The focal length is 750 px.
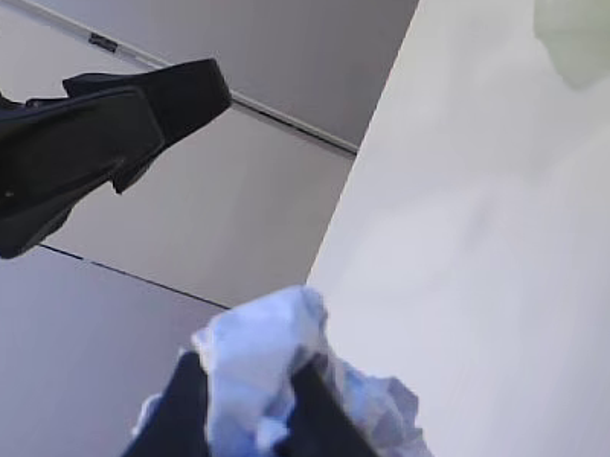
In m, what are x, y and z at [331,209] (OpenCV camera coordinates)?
(0.054, -0.039, 1.530)

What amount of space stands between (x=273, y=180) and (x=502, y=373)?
992 mm

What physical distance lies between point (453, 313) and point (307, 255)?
37.85 inches

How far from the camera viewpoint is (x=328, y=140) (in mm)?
1510

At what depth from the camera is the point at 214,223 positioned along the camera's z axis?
148.0 cm

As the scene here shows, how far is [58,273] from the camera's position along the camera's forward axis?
144.0 cm

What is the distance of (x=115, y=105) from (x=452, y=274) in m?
0.39

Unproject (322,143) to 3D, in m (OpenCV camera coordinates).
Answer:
(0.035, -0.170, 1.501)

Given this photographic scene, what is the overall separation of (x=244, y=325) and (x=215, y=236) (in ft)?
4.58

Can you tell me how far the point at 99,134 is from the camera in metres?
0.29

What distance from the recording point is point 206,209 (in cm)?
146.5

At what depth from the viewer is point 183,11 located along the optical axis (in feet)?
4.45

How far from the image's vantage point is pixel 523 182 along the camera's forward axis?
1.891 feet

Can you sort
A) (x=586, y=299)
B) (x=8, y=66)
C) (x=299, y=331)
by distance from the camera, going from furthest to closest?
(x=8, y=66), (x=586, y=299), (x=299, y=331)

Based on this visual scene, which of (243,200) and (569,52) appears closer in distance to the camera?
(569,52)

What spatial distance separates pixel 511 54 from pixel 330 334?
0.32 metres

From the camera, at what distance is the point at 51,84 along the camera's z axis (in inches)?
50.82

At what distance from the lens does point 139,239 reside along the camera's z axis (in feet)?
4.78

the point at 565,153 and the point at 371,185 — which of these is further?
the point at 371,185

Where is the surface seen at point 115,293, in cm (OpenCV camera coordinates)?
(-38.2, 13.1, 148.4)

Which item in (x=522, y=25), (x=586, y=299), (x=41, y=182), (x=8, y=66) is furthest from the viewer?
(x=8, y=66)

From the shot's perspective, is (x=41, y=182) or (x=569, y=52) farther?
(x=569, y=52)

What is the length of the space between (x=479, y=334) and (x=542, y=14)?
23.0 cm
